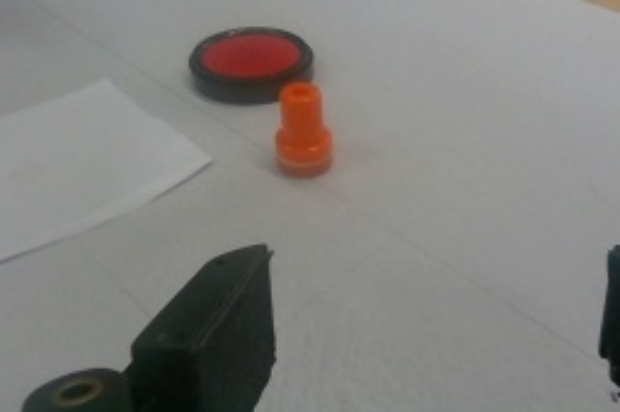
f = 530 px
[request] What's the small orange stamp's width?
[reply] 0.9in
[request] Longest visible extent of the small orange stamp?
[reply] 1.7in
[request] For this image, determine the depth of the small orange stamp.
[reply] 9.0in
